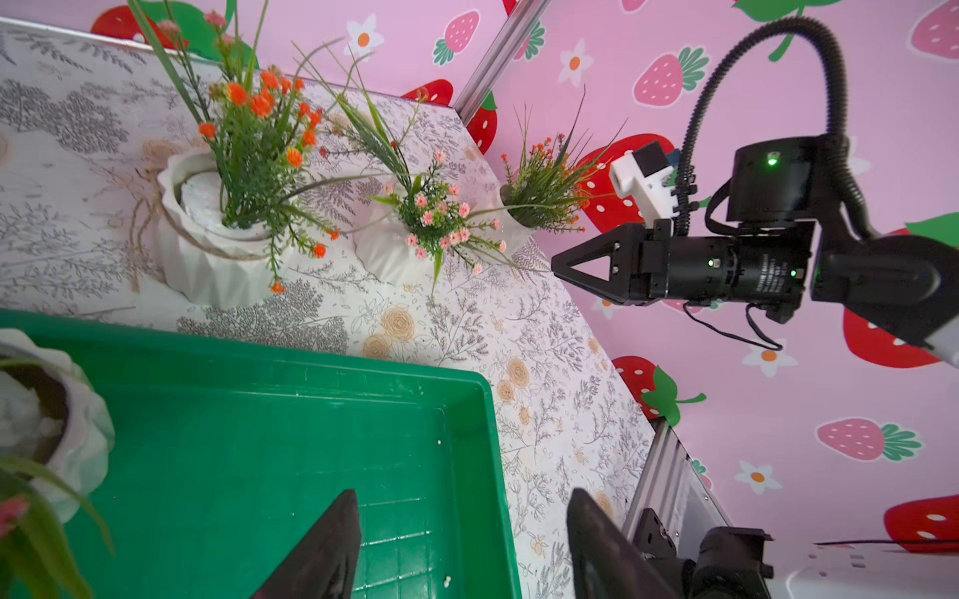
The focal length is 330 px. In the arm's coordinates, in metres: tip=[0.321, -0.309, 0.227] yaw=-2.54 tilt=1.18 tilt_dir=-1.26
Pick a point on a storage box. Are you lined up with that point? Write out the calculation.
Storage box: at (291, 440)
Spot straight below the gripper: (297, 540)
Gap right in the image ≈ -0.021 m
Gap up in the image ≈ 0.061 m
Image right, in the arm's axes = (cos(yaw), sin(yaw)) = (cos(-2.54), sin(-2.54)) = (-0.824, -0.566)
Image up, in the arm's axes = (-sin(yaw), cos(yaw)) = (0.566, -0.824)
Move = gap right × image right + gap up × image up = -0.021 × (-0.824, -0.566) + 0.061 × (0.566, -0.824) = (0.052, -0.038) m
New position = tip + move = (0.321, -0.309) + (0.052, -0.038) = (0.373, -0.347) m
Distance to move = √(0.052² + (-0.038)²) = 0.064 m
Lined up (within 0.02 m)? 0.064 ≥ 0.02, so no
